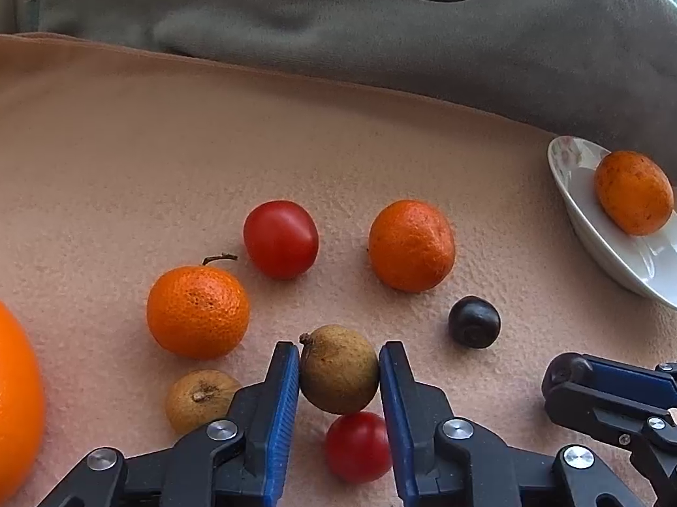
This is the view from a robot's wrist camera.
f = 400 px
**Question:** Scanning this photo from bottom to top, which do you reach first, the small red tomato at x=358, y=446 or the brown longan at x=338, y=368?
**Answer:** the small red tomato

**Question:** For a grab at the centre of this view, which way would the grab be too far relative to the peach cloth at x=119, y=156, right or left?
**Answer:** right

